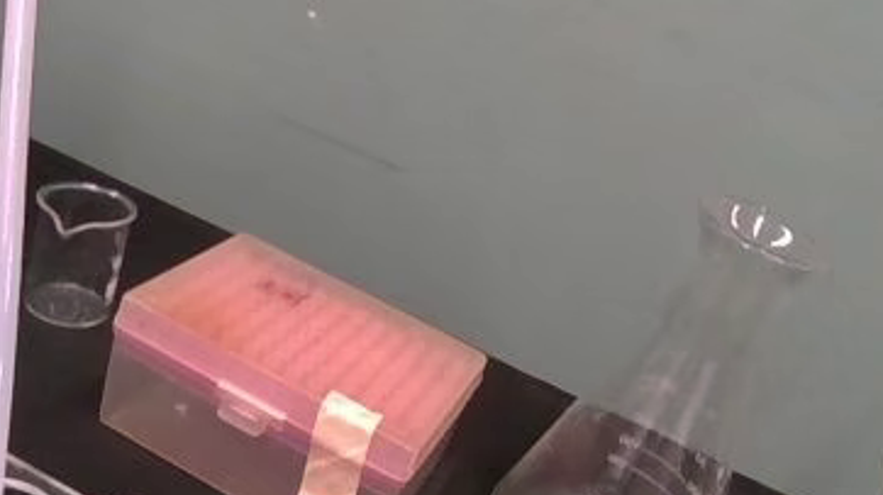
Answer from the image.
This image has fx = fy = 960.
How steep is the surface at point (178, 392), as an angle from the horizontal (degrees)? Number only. 88
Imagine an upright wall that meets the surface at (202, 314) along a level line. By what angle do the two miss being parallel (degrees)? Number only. 85
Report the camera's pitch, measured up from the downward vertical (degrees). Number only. 65
